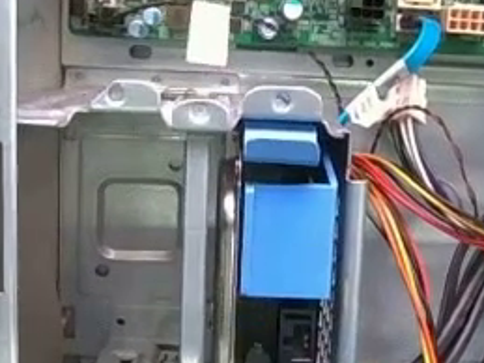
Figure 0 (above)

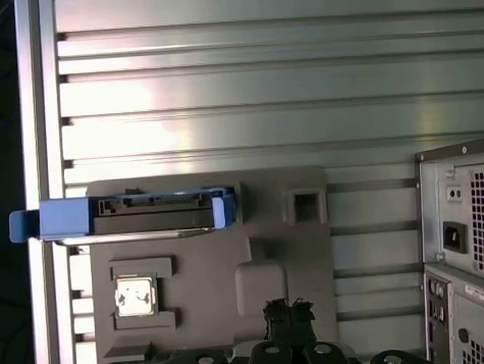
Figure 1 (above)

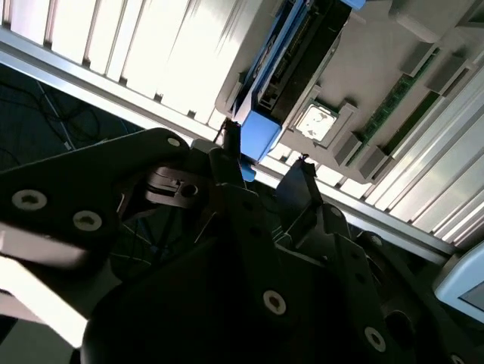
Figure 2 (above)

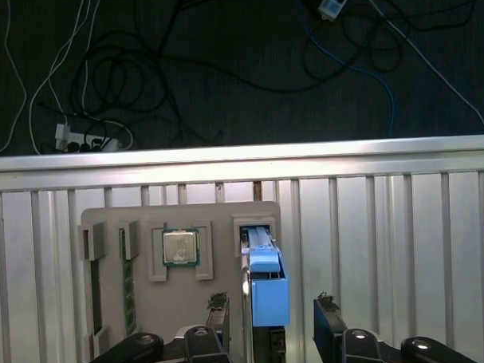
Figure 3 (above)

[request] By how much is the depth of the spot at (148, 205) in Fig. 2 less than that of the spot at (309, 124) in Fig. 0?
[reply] 6.0 cm
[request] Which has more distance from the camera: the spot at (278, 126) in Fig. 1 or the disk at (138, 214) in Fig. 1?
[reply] the spot at (278, 126) in Fig. 1
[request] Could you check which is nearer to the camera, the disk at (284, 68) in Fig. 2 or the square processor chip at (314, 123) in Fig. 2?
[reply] the disk
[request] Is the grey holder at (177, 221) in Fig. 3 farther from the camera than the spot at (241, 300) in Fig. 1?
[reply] yep
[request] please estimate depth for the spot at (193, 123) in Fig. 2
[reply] roughly 33.8 cm
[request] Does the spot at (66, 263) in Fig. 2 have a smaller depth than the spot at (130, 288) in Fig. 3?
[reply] yep
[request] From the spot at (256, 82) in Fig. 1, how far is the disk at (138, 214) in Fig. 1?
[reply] roughly 20.2 cm
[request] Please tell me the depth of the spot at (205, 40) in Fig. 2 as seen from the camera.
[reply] roughly 29.4 cm
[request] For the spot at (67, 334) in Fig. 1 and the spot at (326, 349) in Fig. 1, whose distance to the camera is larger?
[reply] the spot at (67, 334) in Fig. 1
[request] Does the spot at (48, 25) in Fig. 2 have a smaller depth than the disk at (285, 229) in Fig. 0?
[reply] nope
